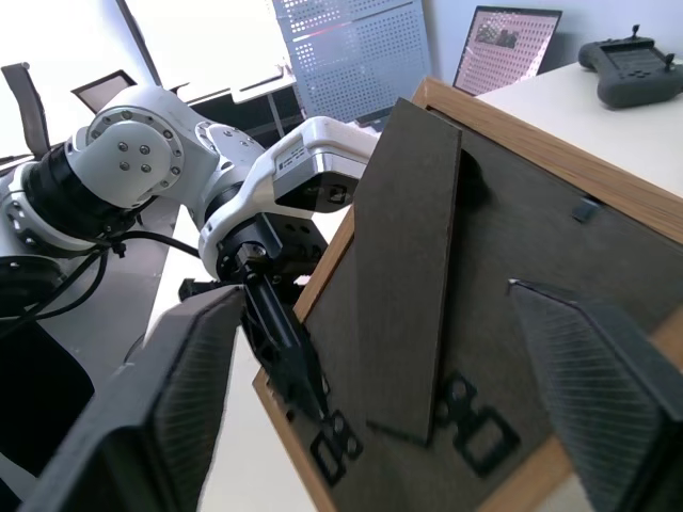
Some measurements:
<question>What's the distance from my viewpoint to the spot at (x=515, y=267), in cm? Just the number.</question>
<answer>12</answer>
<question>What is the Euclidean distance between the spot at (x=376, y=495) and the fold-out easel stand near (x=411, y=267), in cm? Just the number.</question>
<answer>8</answer>
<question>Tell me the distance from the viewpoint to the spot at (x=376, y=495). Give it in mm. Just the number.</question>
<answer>142</answer>
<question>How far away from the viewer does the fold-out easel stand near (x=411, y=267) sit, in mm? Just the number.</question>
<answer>138</answer>
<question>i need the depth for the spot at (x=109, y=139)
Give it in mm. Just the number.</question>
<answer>224</answer>
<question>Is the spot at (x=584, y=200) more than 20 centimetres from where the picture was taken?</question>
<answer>Nope</answer>
